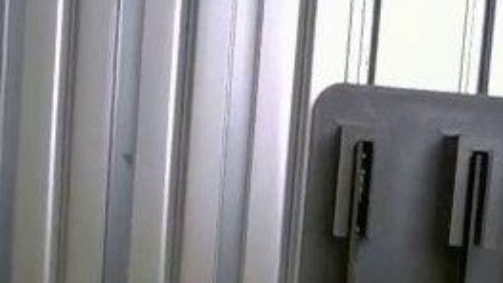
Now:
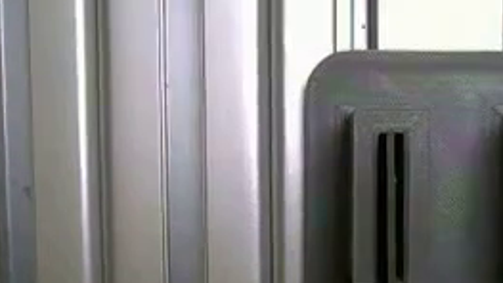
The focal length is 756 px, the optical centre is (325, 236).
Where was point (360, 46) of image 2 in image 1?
[361, 80]
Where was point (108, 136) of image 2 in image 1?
[188, 124]
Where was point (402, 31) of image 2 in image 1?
[391, 71]
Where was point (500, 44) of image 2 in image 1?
[454, 86]
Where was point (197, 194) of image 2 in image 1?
[244, 168]
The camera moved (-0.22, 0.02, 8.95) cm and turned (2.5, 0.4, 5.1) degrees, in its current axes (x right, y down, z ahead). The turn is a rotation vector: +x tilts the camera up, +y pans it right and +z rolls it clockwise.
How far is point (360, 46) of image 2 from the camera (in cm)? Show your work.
Match in image 1: (361, 80)
Lens distortion: small
Corrected for the turn = (361, 80) rotated by (-2.5, -0.4, -5.1) degrees = (343, 112)
Shift in y = 112 - 46 = 66 px
Pixels from centre = 112 - 236 = -124 px
Depth = (focal length * move down - pixels from centre * move ahead) / shift = (756 * 0.02 - (-124) * 8.95) / 66 = (15.12 - (-1109.8)) / 66 = 1124.92 / 66 = 17.0 cm
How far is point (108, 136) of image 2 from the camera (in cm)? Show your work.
Match in image 1: (188, 124)
Lens distortion: small
Corrected for the turn = (188, 124) rotated by (-2.5, -0.4, -5.1) degrees = (175, 170)
Shift in x = 175 - 108 = 67 px
Pixels from centre = 175 - 325 = -150 px
Depth = (focal length * move right - pixels from centre * move ahead) / shift = (756 * (-0.22) - (-150) * 8.95) / 67 = (-166.32 - (-1342.5)) / 67 = 1176.18 / 67 = 17.6 cm
